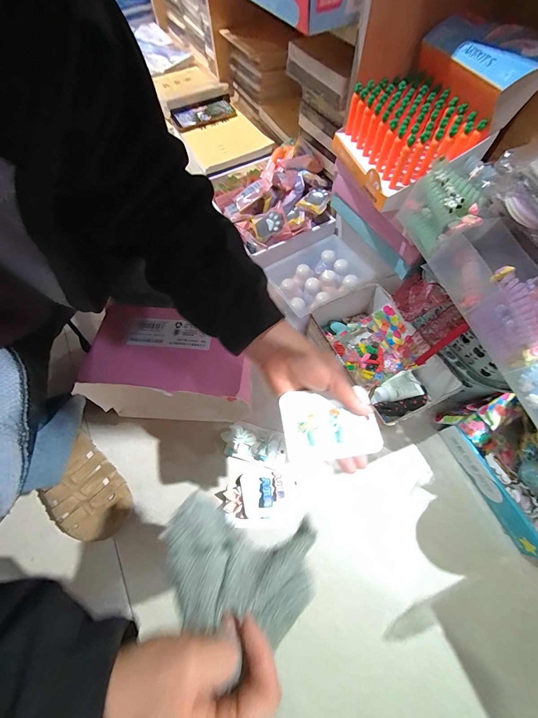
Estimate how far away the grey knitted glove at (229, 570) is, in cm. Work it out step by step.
Edge pixels: (167, 554), (313, 590)
Physical size ≈ 13.2 cm
Apparent size = √((313 - 167)² + (590 - 554)²) = 150 px
Focal length ≈ 280 px
Depth = focal length · physical size / apparent size = 280 · 13.2 / 150 = 24.6 cm
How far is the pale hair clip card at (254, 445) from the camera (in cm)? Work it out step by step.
Edge pixels: (220, 435), (286, 453)
Physical size ≈ 11.5 cm
Apparent size = √((286 - 220)² + (453 - 435)²) = 68 px
Depth = focal length · physical size / apparent size = 280 · 11.5 / 68 = 47.4 cm
